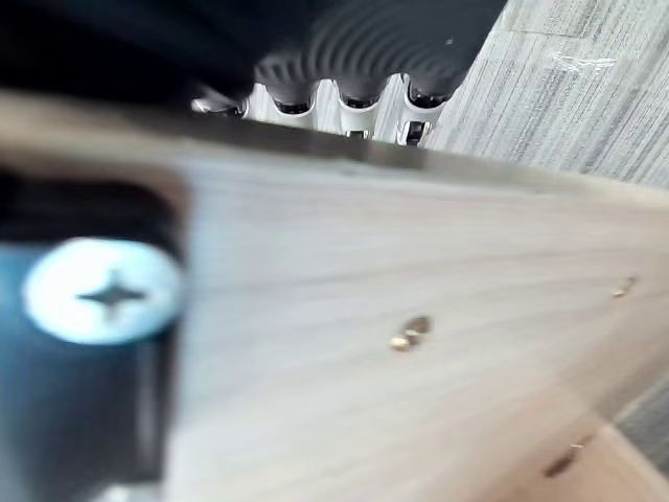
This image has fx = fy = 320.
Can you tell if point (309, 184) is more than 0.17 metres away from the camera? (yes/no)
No
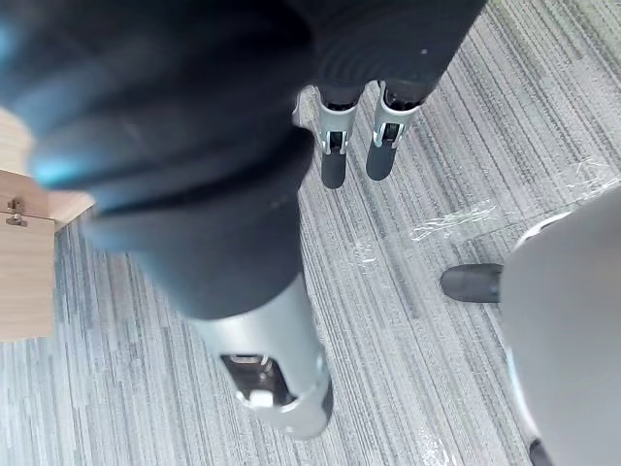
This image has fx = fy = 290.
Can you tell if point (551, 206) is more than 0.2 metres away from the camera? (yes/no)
Yes
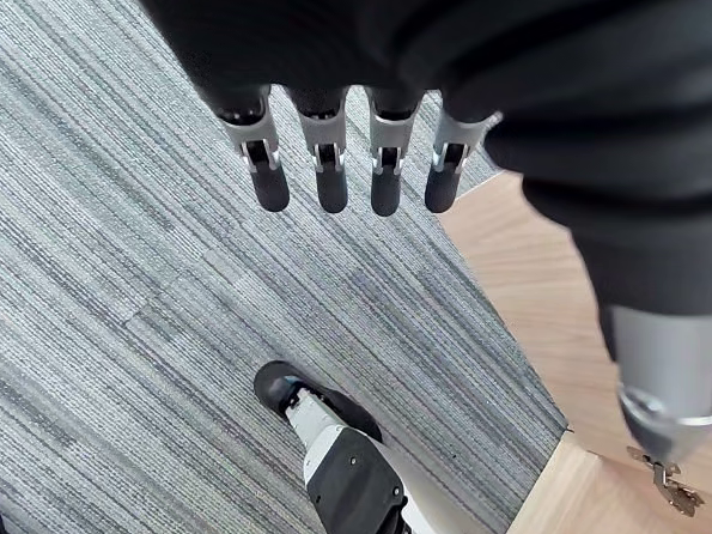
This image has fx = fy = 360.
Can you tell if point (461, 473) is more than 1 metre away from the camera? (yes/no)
No
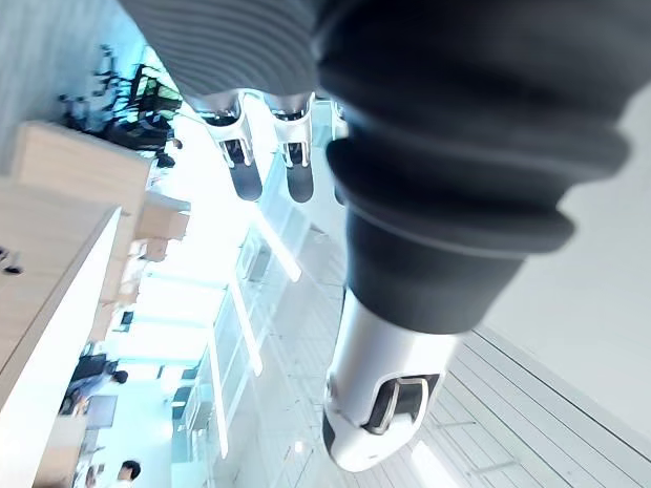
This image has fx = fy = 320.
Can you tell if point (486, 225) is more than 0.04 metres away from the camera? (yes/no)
Yes
